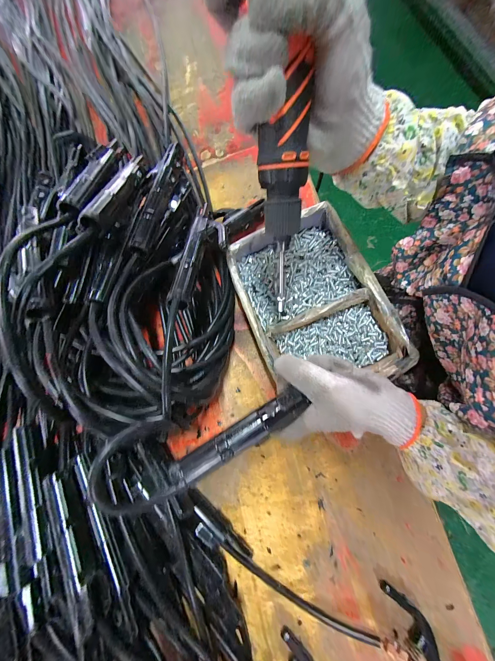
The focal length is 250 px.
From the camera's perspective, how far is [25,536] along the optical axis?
0.883 feet

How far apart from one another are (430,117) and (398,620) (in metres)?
0.532

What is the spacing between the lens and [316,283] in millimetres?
369

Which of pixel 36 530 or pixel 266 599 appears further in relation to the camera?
pixel 266 599

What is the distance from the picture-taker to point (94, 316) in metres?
0.290

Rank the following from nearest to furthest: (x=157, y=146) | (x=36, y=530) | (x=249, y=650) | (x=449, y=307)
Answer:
(x=449, y=307) < (x=36, y=530) < (x=249, y=650) < (x=157, y=146)

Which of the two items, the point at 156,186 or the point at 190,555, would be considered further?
the point at 156,186

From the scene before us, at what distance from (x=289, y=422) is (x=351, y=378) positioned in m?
0.079

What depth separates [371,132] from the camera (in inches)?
7.64

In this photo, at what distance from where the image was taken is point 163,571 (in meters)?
0.291

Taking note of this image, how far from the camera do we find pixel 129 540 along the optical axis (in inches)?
11.57

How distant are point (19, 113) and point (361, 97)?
0.750 meters

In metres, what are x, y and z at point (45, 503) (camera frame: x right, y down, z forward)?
(-0.231, 0.197, 0.280)

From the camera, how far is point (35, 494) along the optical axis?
0.931 ft

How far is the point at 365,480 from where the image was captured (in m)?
0.325

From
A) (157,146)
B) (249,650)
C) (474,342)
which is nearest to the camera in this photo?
(474,342)

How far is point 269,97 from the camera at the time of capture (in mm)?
153

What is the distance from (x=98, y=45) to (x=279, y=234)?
2.314 feet

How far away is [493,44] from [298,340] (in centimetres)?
182.0

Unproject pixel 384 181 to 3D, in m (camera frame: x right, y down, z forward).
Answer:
(0.129, -0.140, 0.230)

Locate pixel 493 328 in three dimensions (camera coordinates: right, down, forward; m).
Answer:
(0.180, -0.001, 0.180)

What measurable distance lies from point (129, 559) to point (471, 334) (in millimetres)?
422

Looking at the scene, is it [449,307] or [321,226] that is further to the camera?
[321,226]
